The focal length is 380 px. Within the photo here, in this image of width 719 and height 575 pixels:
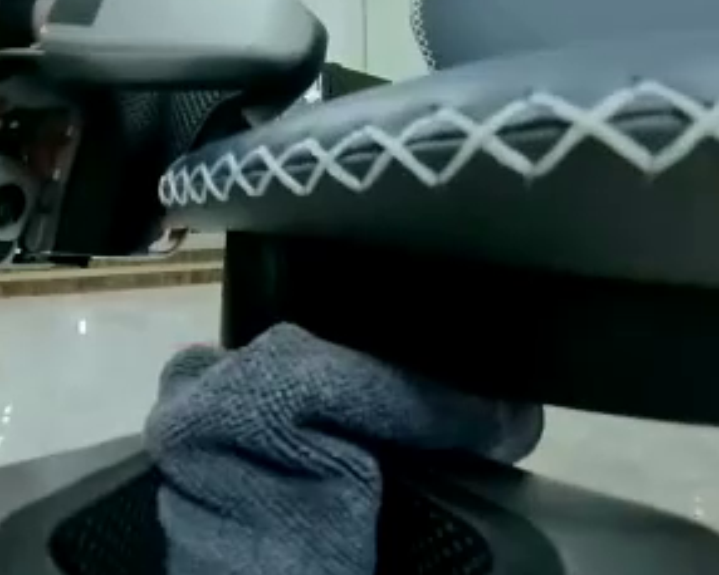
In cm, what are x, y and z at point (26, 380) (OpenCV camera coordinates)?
(-85.5, 27.0, 76.0)

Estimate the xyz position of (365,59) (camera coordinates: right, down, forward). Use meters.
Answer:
(0.083, -1.499, 2.264)

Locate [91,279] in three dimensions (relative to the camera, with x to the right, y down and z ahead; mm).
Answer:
(-1542, -18, 1871)

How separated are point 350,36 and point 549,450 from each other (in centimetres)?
246.7

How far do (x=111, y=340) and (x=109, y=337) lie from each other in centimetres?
4.2

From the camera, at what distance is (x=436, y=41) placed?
1.272 ft

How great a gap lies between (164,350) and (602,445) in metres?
1.17

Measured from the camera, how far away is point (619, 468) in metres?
0.59

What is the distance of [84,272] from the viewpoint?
190.2cm

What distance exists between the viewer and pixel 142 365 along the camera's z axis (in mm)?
974

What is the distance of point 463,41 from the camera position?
1.209 feet

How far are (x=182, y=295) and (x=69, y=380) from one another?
1.18m

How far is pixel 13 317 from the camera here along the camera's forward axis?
124.9 cm

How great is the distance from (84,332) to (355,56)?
2.22 m

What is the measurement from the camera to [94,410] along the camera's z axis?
69.8 cm

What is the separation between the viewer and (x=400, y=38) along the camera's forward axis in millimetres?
2033

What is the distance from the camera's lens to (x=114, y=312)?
4.922ft
